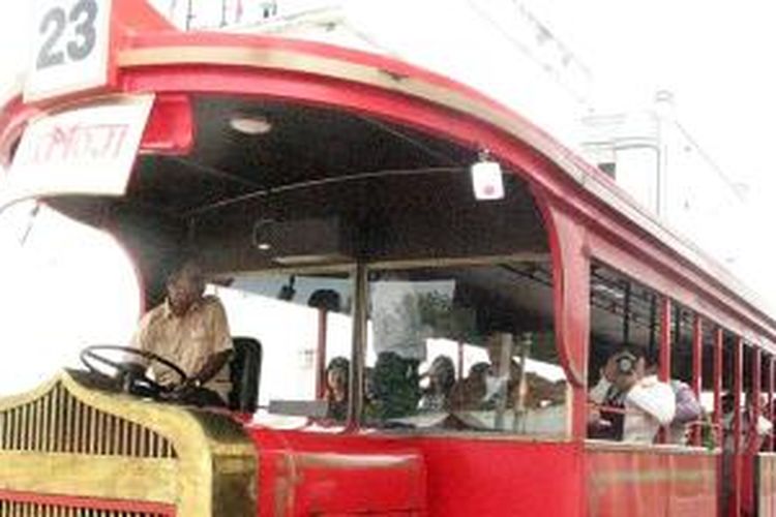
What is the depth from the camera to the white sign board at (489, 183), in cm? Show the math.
Edges: (487, 160), (487, 200)
Real size across the view: about 14.4 cm
Apparent size = 200 - 160 = 40 px
Focal length: about 1180 px
Distance from the camera = focal length * real size / apparent size = 1180 * 14.4 / 40 = 424.8 cm
